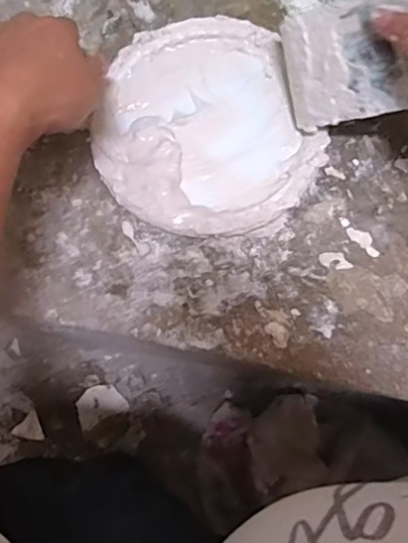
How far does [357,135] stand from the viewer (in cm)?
42.3

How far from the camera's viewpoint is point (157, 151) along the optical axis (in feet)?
1.33

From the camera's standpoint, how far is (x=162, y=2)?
1.482 feet

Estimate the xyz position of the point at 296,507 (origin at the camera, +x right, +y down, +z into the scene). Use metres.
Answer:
(0.044, 0.110, 0.275)

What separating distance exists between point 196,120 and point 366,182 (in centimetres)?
13.5

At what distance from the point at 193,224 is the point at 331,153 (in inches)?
4.72

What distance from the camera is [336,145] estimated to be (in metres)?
0.42

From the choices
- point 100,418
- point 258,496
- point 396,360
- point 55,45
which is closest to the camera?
point 55,45

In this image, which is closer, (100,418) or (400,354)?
(400,354)

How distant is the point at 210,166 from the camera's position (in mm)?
419

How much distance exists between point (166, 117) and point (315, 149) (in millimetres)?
115

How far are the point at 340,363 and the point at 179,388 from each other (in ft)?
0.85

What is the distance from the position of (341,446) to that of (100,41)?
40.9 centimetres

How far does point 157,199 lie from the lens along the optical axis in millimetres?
400

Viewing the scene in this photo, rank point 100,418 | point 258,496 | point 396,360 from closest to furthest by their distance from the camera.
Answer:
point 396,360, point 258,496, point 100,418

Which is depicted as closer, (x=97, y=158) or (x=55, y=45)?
(x=55, y=45)

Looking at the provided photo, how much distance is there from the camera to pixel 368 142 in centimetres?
41.8

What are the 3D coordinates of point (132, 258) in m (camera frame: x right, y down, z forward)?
(-0.052, -0.010, 0.409)

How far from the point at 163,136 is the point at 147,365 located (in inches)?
11.26

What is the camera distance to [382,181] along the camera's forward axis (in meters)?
0.41

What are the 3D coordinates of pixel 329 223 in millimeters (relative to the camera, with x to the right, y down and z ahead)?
(92, -36, 412)

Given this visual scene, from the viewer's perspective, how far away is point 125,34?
447 mm

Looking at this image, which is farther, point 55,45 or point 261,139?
point 261,139
